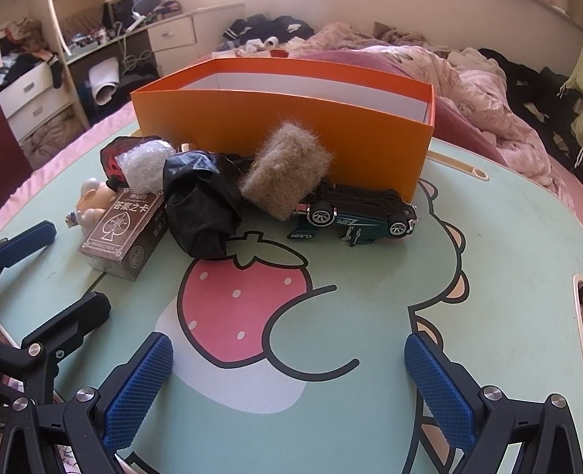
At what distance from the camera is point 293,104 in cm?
14.2

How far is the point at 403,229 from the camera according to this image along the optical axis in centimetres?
14.4

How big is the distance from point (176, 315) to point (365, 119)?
14.2cm

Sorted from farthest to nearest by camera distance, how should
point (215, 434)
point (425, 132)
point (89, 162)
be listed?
point (89, 162), point (425, 132), point (215, 434)

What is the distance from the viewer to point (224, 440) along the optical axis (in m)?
0.09

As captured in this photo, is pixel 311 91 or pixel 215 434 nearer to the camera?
pixel 215 434

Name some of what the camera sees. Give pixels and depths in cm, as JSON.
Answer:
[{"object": "brown card box", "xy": [126, 232], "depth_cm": 14.0}, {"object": "table", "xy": [490, 265], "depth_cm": 14.5}, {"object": "overturned green toy car", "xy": [356, 218], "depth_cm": 14.3}, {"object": "furry tan block", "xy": [287, 176], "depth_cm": 13.1}, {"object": "orange box", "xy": [251, 117], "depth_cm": 15.7}]

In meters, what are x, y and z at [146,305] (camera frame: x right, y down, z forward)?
(-0.077, 0.036, 0.128)

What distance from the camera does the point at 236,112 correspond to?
0.16 m

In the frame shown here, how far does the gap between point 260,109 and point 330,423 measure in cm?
16.7

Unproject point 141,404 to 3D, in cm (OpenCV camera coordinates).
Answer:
(-5.3, 5.8, 7.2)

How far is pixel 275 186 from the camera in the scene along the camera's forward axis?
0.435 feet

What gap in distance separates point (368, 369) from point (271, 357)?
0.04 meters

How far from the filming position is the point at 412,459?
0.08m

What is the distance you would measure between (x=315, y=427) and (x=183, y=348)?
6.9cm

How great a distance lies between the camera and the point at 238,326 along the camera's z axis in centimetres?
12.3

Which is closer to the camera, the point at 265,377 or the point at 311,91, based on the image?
the point at 265,377

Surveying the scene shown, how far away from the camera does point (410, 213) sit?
0.14 metres
